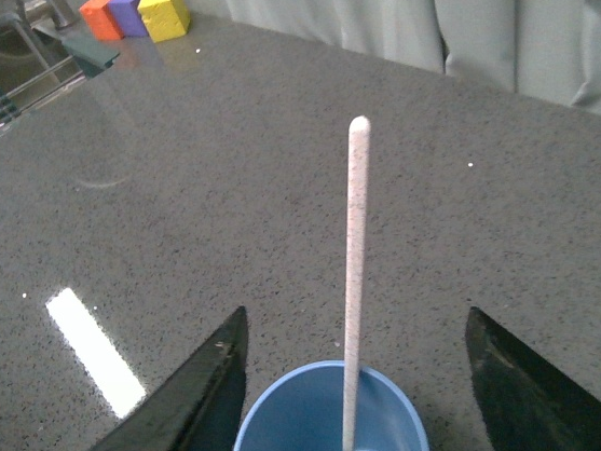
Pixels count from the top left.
camera-to-point column 537, row 173 distance	36.2 cm.
which nearer point column 448, row 378 vs the purple cube	Point column 448, row 378.
measured distance point column 192, row 9 to point column 505, row 408	85.8 cm.
orange cube (x, y)	column 101, row 14
